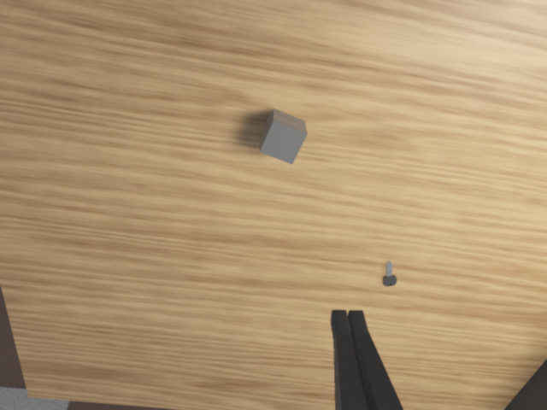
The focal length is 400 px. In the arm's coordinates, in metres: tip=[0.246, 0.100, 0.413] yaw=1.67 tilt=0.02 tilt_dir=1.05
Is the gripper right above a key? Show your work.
Key: pixel (389, 277)
Spot straight below the gripper: (294, 86)
Error right in the image: about 0.149 m
Error up in the image: about -0.267 m
Image right, in the arm's axes = (cos(yaw), sin(yaw)) = (cos(1.67), sin(1.67)) = (-0.099, 0.995)
Image up, in the arm's axes = (-sin(yaw), cos(yaw)) = (-0.995, -0.099)
Move = error right * image right + error up * image up = 0.149 * (-0.099, 0.995) + (-0.267) * (-0.995, -0.099) = (0.251, 0.175) m
Target = tip + move = (0.246, 0.100) + (0.251, 0.175) = (0.497, 0.275) m
Distance to move = sqrt(0.251^2 + 0.175^2) = 0.306 m
Lined up (within 0.02 m)? 0.306 >= 0.02, so no
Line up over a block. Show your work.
Block: pixel (283, 136)
Spot straight below the gripper: (294, 86)
Error right in the image: about -0.012 m
Error up in the image: about -0.041 m
Image right, in the arm's axes = (cos(yaw), sin(yaw)) = (cos(1.67), sin(1.67)) = (-0.099, 0.995)
Image up, in the arm's axes = (-sin(yaw), cos(yaw)) = (-0.995, -0.099)
Move = error right * image right + error up * image up = -0.012 * (-0.099, 0.995) + (-0.041) * (-0.995, -0.099) = (0.042, -0.008) m
Target = tip + move = (0.246, 0.100) + (0.042, -0.008) = (0.288, 0.092) m
Distance to move = sqrt(0.042^2 + (-0.008)^2) = 0.043 m
Lined up before moving (within 0.02 m)? 0.043 >= 0.02, so no
